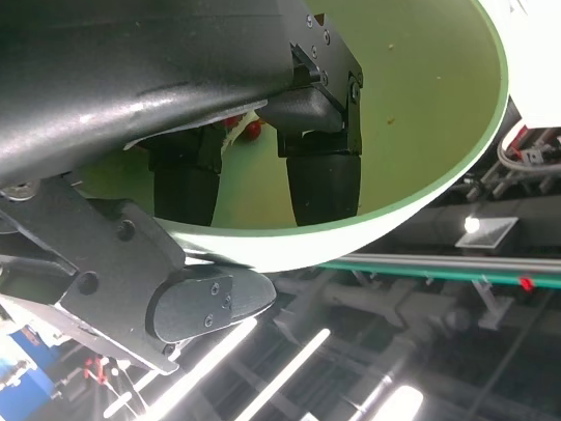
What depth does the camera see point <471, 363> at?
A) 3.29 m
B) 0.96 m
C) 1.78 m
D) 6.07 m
A
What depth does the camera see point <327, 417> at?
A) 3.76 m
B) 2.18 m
A
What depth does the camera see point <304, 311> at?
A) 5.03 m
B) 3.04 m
A
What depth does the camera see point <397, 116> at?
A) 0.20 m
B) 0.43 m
A
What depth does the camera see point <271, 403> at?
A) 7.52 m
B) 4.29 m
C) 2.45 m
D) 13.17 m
B
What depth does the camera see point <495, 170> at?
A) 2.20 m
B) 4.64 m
B
